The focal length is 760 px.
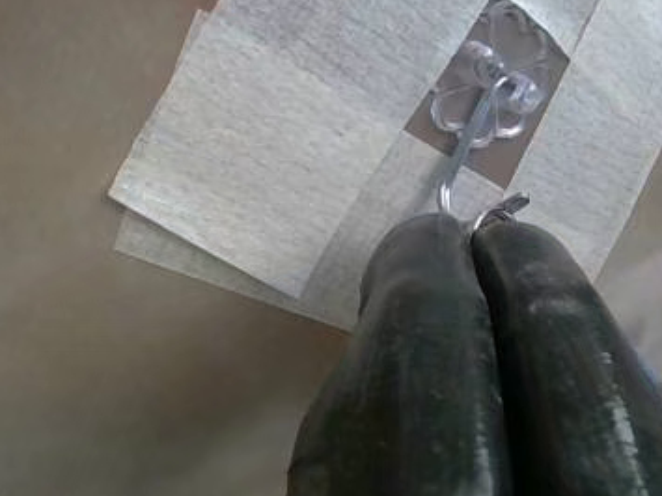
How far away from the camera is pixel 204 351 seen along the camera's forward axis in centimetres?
11.5

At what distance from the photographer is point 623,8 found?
0.407ft

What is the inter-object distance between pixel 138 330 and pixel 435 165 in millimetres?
52

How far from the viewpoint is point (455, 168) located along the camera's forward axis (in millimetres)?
123

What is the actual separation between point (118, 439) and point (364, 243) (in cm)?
4.7

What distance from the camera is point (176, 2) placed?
92mm

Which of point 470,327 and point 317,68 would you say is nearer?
point 470,327

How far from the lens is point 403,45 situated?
10.8cm

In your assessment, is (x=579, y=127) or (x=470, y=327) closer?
(x=470, y=327)

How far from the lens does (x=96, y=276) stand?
0.338 feet

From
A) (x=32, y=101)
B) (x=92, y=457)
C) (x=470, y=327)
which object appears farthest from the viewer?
(x=92, y=457)

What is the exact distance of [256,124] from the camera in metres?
0.103

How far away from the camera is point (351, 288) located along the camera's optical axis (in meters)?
0.123

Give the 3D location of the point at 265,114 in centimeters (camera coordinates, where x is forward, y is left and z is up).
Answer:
(10.3, 0.9, 1.9)

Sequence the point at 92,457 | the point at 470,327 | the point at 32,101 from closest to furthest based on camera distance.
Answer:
the point at 470,327 < the point at 32,101 < the point at 92,457

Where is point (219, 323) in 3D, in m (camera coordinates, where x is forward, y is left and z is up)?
(0.114, 0.017, -0.011)

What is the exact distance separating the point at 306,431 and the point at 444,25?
2.66 inches

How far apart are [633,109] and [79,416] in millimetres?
108

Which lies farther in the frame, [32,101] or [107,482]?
[107,482]

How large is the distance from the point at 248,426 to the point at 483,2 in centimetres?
7.7

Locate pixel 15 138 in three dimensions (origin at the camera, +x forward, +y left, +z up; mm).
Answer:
(91, 37, 13)

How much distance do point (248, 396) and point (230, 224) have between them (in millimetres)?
31

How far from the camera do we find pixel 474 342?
2.63 inches
